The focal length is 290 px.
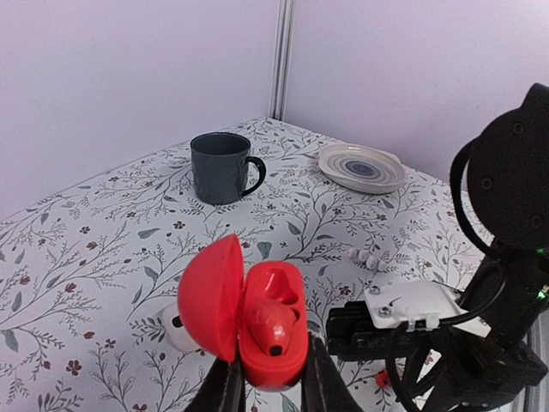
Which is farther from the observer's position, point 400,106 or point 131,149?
point 400,106

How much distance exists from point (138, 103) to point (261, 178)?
0.973 ft

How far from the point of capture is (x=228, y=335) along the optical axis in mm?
77

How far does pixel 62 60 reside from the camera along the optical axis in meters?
0.34

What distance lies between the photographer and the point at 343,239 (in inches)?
15.81

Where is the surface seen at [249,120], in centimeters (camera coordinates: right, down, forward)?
(-6.3, -22.8, 79.4)

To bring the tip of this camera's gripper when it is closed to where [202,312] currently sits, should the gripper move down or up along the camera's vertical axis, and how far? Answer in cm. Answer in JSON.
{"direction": "up", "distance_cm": 2.2}

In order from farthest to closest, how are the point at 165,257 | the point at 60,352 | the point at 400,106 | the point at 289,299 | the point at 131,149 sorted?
1. the point at 400,106
2. the point at 131,149
3. the point at 165,257
4. the point at 60,352
5. the point at 289,299

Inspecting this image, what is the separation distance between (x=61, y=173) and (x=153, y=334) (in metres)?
0.35

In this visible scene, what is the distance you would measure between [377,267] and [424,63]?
50.1cm

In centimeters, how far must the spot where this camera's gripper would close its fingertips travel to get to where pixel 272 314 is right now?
2.6

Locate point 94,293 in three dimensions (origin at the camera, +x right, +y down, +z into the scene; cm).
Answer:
(-19.9, 10.2, 27.8)

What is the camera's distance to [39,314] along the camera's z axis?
237 millimetres

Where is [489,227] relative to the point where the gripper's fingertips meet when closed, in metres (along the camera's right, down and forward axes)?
(0.086, -0.042, 0.001)

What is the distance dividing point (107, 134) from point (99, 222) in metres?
0.19

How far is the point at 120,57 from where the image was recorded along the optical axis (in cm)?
42.5

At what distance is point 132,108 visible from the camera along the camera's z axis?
49.2 centimetres

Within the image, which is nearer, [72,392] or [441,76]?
[72,392]

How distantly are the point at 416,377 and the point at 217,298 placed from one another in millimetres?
199

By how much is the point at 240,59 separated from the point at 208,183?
0.41m

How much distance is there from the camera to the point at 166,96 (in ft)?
1.78

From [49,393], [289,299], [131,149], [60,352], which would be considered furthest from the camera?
[131,149]

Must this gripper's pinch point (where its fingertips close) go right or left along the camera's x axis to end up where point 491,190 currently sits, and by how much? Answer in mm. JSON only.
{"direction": "right", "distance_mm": 89}

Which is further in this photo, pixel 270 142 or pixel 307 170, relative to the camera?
pixel 270 142

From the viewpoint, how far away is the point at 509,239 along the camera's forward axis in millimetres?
86

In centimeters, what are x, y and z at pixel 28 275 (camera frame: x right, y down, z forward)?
(-30.9, 9.2, 27.5)

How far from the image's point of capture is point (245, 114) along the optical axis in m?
0.77
